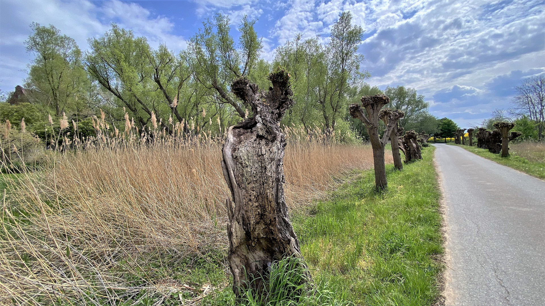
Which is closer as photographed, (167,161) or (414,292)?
(414,292)

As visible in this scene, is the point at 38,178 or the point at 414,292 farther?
the point at 38,178

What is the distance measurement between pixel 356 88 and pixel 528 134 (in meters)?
21.8

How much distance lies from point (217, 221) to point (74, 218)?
221cm

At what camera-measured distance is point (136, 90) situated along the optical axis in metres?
17.5

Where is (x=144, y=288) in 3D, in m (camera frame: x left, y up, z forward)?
(1.23, -1.30, 2.02)

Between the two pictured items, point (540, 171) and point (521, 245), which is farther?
point (540, 171)

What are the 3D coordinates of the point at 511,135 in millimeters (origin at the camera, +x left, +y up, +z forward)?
(-18076, 1361, 15883)

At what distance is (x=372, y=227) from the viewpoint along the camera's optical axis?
376 cm

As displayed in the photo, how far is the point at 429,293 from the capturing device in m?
2.17

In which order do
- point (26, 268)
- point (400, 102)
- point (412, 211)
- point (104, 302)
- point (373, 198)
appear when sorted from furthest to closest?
point (400, 102), point (373, 198), point (412, 211), point (26, 268), point (104, 302)

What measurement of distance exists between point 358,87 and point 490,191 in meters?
24.1

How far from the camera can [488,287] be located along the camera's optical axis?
2293 mm

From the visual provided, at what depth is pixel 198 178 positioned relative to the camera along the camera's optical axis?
13.7 ft

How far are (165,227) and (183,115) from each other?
61.8ft

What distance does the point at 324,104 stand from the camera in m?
20.8

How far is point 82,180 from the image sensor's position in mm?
4105

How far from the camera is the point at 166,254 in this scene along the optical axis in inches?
113

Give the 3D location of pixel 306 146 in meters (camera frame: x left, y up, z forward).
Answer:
(-1.22, 0.25, 7.64)

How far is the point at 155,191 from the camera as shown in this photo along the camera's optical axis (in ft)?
12.1

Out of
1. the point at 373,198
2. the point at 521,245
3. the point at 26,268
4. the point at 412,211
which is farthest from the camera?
the point at 373,198

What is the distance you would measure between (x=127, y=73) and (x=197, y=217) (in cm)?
1909

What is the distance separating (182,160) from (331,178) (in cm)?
467
